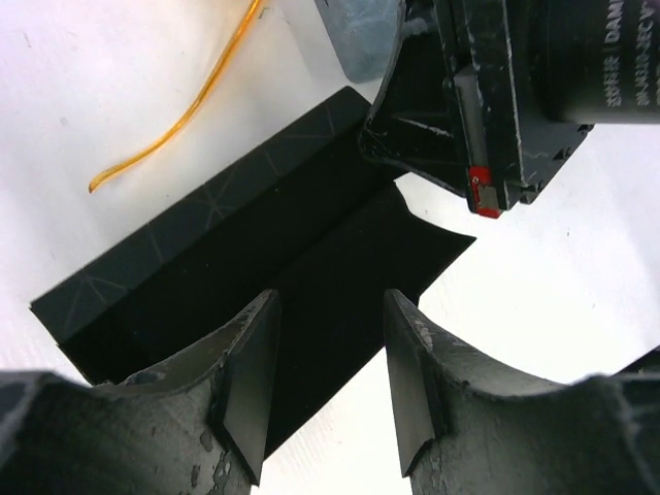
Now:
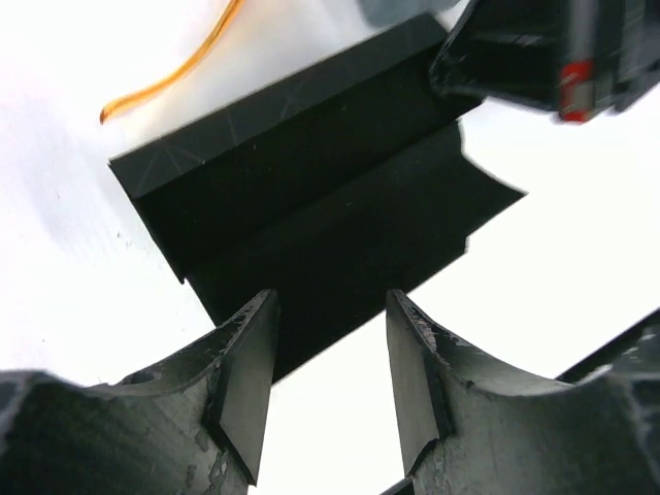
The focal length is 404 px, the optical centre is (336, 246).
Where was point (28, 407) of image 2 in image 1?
on the gripper
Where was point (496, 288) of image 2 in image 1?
[481, 332]
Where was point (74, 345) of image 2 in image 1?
hidden
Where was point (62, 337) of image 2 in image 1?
hidden
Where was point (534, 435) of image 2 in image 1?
on the gripper
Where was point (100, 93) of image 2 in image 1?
[92, 163]
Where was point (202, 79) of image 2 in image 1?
[187, 144]
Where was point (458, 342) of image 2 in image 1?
on the gripper
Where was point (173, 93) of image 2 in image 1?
[160, 159]
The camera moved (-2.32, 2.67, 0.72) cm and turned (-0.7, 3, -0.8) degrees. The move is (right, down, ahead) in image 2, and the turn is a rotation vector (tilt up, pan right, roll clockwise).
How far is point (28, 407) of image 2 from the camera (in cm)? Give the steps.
Match in image 1: it moves with the camera, so can't triangulate
Estimated depth ≈ 3.3 cm
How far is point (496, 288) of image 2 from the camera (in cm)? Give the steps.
Match in image 1: (481, 332)
Lens distortion: small
Without the rotation = (481, 332) rotated by (0.7, -3, 0.8) degrees = (456, 327)
Shift in x = 456 - 496 = -40 px
Pixels from centre = 456 - 336 = 120 px
Depth = (focal length · move right - pixels from centre · move ahead) / shift = (404 · (-2.32) - 120 · 0.72) / (-40) = (-937.28 - 86.4) / (-40) = -1023.68 / (-40) = 25.6 cm
